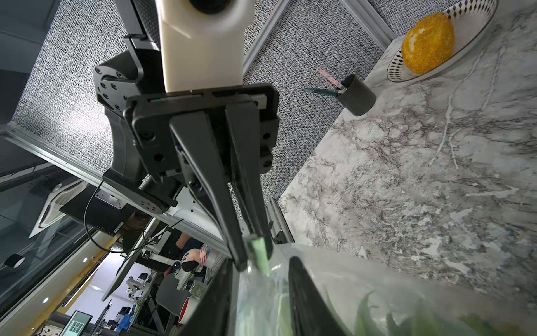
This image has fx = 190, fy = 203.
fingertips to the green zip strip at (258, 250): 0.012 m
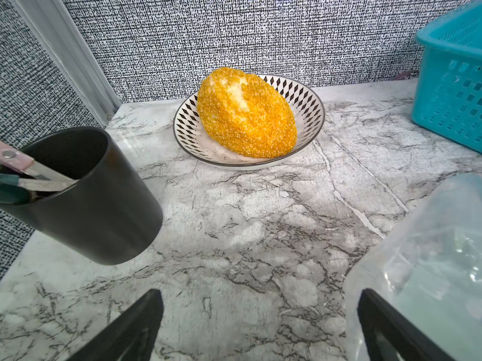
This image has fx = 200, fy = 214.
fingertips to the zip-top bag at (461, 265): 0.196 m
